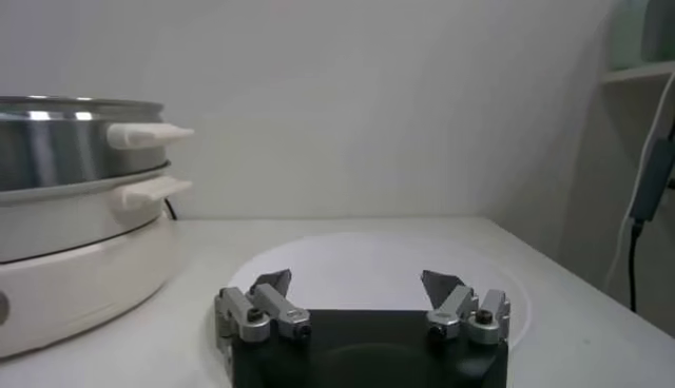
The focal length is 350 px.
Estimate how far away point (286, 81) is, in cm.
66.0
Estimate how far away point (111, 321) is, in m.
0.354
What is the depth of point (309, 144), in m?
0.687
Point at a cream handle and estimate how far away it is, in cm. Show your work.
Position in the image: (130, 135)
Opposite edges: (107, 136), (188, 136)
Size in the image = 188 - 107 = 81 px
Real size ≈ 7.8 cm
Distance = focal length * real size / size in the image = 350 * 7.8 / 81 = 33.7 cm
